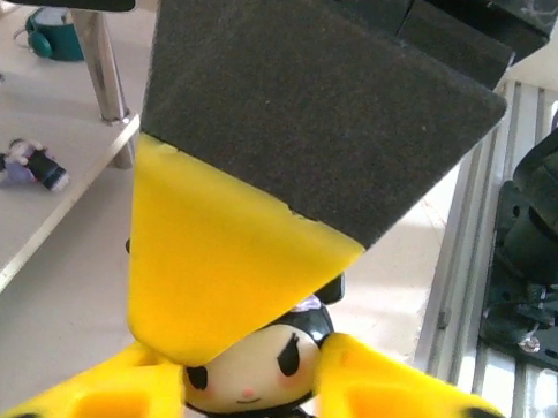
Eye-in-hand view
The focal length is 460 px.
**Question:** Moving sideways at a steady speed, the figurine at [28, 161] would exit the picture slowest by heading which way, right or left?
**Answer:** right

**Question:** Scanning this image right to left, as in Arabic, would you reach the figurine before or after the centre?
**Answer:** after

